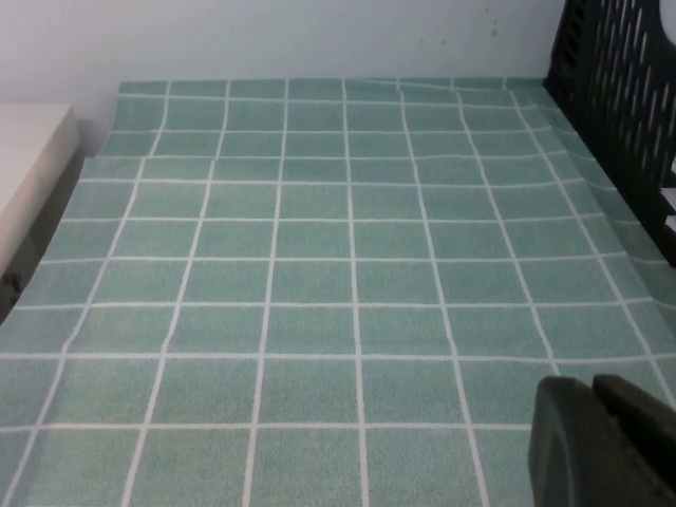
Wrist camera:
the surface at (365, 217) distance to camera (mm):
420
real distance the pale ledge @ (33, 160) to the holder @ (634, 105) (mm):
418
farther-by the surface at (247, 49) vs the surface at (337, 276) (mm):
171
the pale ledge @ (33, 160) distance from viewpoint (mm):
466
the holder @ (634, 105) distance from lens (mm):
430
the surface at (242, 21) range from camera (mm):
532
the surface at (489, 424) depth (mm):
298
